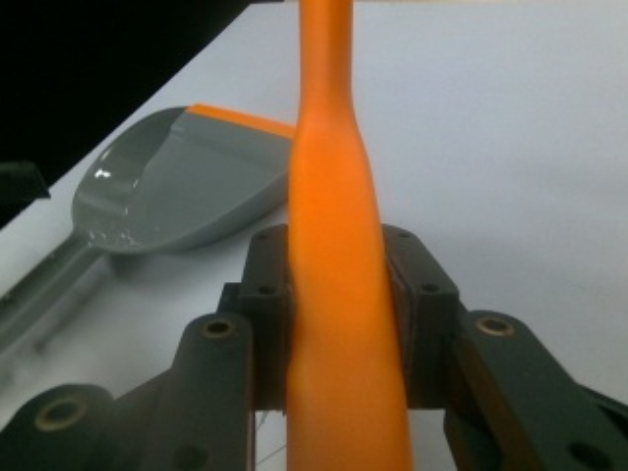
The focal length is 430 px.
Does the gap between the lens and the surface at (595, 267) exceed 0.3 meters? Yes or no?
no
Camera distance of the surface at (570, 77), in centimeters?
Depth: 24 centimeters.
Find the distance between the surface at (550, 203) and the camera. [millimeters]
Its depth is about 199 millimeters.
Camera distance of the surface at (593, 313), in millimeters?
Roughly 165 millimeters from the viewpoint.
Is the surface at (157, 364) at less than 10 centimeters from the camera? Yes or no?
no
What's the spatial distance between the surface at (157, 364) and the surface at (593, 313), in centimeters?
Looks like 20 centimeters.
